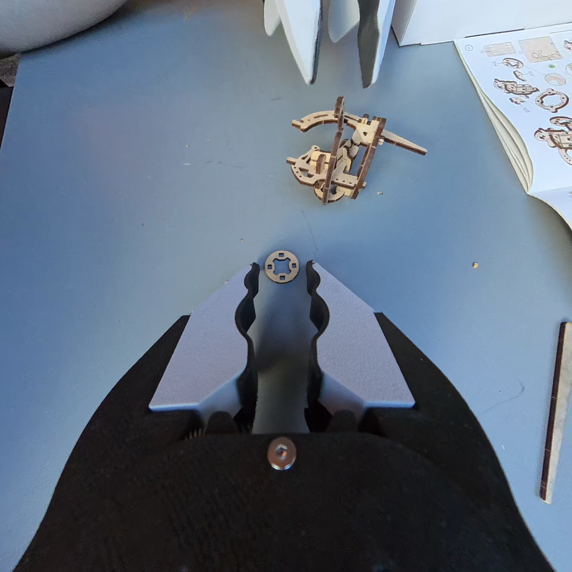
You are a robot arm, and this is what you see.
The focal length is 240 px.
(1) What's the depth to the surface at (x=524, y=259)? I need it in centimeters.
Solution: 15.5 cm
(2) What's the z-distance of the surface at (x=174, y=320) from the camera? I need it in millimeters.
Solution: 149 mm
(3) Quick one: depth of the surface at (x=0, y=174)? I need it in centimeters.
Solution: 17.9 cm
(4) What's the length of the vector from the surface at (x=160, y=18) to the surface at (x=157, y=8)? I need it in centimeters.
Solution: 1.5 cm
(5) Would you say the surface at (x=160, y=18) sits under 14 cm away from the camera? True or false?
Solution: false
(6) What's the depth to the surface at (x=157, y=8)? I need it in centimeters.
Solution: 22.5 cm
